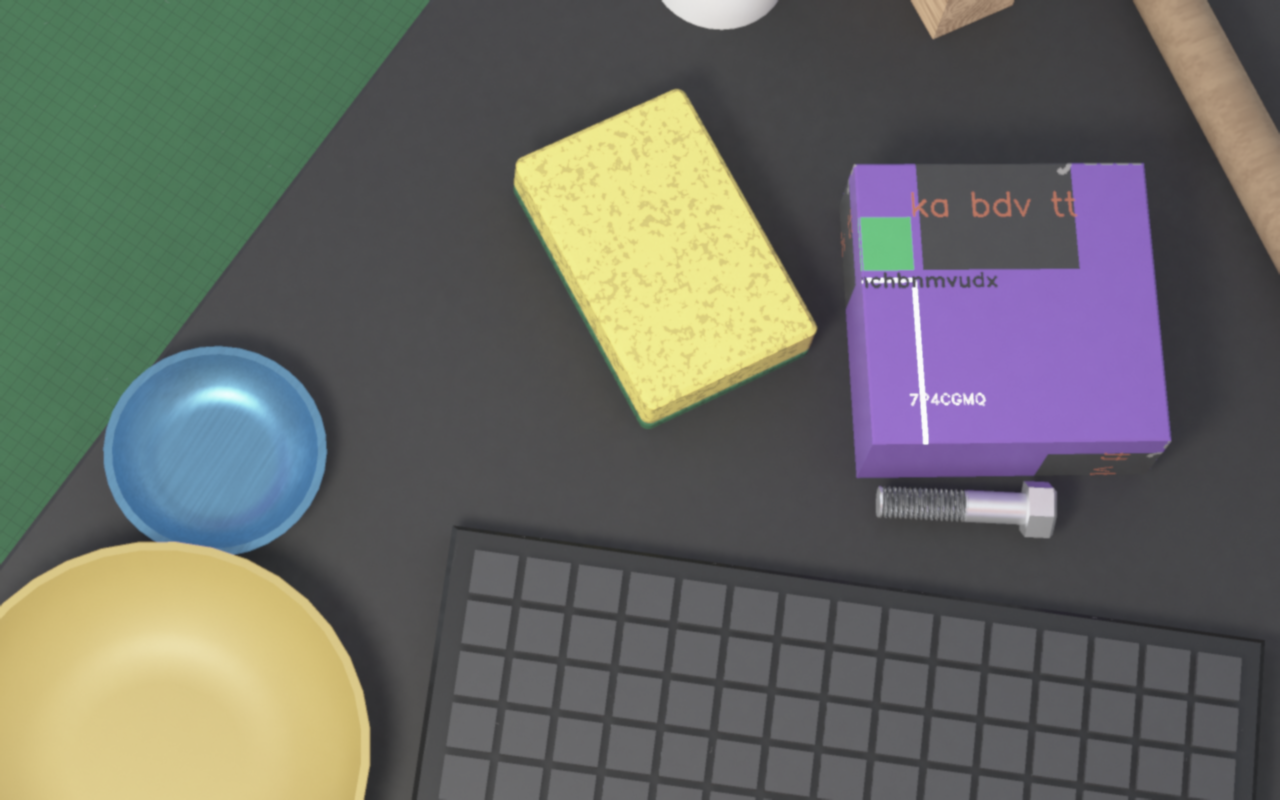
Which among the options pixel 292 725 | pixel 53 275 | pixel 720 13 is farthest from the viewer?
pixel 53 275

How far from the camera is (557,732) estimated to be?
1107mm

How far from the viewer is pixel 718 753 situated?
1109 millimetres

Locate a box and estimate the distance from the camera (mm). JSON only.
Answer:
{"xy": [1002, 320], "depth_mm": 1146}

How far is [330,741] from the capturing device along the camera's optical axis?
3.606 ft

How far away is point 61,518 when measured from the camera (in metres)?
1.14

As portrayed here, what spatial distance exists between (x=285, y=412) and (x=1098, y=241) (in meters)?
0.31

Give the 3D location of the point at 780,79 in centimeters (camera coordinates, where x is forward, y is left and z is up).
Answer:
(121.6, -5.5, 12.5)

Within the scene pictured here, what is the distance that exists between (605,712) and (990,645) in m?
0.14

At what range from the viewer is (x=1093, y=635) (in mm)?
1138

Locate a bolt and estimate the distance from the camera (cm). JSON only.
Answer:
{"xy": [976, 506], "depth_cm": 115.0}

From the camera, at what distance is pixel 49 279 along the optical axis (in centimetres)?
199.4

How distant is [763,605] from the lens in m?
1.13

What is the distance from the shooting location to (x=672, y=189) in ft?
3.83

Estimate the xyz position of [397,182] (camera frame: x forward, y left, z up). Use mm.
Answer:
(1189, 93, 83)

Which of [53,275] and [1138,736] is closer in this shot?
[1138,736]

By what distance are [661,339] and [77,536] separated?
225mm

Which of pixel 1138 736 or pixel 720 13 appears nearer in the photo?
pixel 1138 736

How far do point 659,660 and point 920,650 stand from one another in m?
0.10
